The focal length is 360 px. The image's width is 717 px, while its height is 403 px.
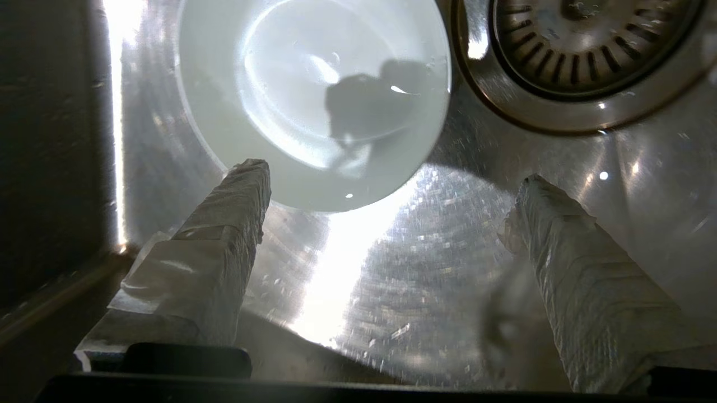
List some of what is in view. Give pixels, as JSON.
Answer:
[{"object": "white bowl", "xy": [291, 84]}, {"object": "strainer drain", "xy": [583, 34]}]

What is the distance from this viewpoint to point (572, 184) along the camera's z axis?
19.8 centimetres

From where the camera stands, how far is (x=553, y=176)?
0.650 feet
